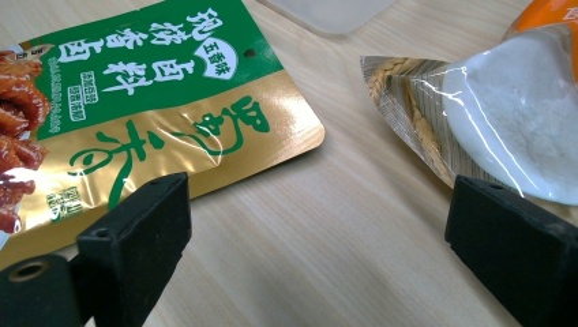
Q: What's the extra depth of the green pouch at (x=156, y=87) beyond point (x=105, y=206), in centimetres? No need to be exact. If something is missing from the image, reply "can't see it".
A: 3 centimetres
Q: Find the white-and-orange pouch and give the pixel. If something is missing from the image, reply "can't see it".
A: (x=505, y=128)
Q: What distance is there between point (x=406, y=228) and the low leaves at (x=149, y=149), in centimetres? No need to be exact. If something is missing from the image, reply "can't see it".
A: can't see it
